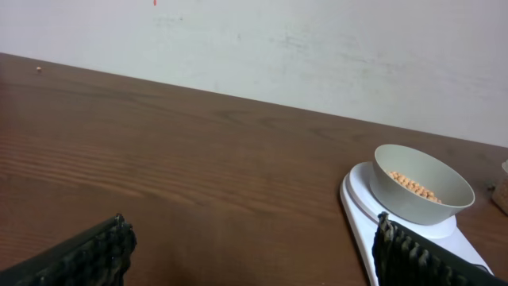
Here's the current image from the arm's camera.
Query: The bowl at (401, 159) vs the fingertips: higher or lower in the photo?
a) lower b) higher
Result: b
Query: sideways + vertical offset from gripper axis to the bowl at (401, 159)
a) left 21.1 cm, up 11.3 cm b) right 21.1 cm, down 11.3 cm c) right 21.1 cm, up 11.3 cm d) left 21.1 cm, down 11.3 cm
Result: b
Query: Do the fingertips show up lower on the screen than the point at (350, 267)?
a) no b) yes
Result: a
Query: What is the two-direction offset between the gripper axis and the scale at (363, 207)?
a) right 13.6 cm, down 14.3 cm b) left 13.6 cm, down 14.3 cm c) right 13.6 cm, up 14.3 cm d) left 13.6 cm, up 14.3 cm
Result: a
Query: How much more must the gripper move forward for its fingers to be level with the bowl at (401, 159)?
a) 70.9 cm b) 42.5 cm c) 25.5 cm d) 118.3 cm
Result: c
